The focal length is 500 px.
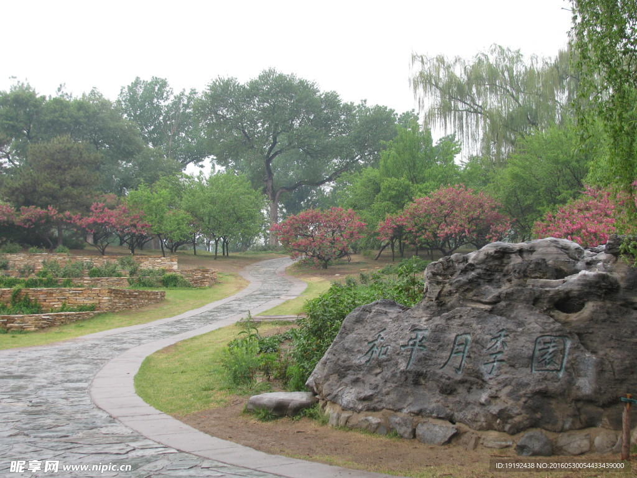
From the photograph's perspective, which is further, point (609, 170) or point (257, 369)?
point (257, 369)

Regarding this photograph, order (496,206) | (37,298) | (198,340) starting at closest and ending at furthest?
(198,340), (37,298), (496,206)

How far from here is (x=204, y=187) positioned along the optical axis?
36.2m

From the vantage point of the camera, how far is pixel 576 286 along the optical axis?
5047mm

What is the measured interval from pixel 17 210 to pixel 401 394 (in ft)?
100

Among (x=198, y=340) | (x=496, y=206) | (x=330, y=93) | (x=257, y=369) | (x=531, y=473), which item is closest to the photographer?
(x=531, y=473)

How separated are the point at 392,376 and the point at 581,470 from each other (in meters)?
2.03

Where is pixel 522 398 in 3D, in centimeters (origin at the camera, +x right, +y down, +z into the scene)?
(197, 153, 482)

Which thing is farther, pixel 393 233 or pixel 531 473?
pixel 393 233

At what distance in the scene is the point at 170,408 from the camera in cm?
666

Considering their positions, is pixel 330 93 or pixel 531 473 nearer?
pixel 531 473

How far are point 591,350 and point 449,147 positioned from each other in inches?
1059

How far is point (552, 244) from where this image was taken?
18.4 feet

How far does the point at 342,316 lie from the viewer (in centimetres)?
803

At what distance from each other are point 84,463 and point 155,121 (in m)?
55.0

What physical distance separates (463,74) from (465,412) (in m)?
25.9

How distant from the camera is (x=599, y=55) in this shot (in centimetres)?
487

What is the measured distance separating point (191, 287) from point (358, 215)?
37.3ft

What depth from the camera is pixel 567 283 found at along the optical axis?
5.12 m

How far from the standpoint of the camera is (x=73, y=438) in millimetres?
5250

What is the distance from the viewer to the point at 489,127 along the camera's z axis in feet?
86.0

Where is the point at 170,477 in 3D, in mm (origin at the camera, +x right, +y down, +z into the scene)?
(-1222, 1960, 4125)

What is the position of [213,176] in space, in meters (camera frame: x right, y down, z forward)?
(-7.80, -4.65, 37.25)
